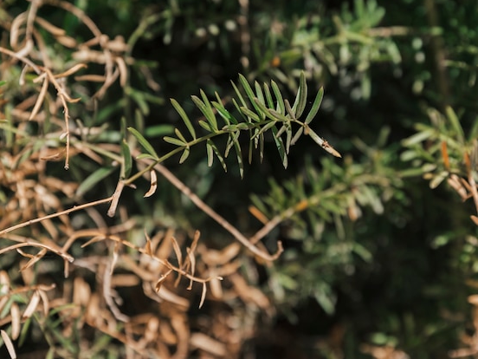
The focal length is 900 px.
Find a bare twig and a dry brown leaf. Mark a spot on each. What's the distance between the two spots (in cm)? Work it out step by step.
Bare twig: pixel (218, 217), depth ≈ 45.4 cm
Dry brown leaf: pixel (16, 321), depth ≈ 41.5 cm
Difference across the image ≈ 10.5 cm
Depth difference = 45.4 - 41.5 = 3.9 cm
Distance = sqrt(difference across the image^2 + depth difference^2) = sqrt(10.5^2 + 3.9^2) = 11.2 cm
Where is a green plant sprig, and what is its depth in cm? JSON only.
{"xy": [232, 126], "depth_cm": 37.3}
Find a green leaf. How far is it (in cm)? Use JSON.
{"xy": [300, 97], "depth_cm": 37.2}
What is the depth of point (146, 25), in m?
0.49
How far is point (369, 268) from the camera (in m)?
0.56
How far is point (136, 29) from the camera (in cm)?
50.4
